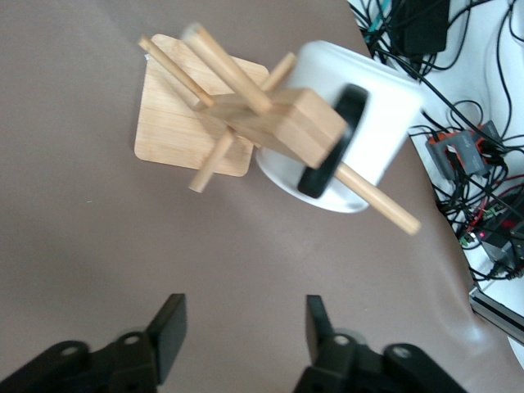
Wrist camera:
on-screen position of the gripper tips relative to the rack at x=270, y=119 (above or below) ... below
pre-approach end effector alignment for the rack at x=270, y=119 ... 0.01 meters right, 0.10 meters up
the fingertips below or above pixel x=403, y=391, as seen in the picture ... above
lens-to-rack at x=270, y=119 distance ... 0.15 meters
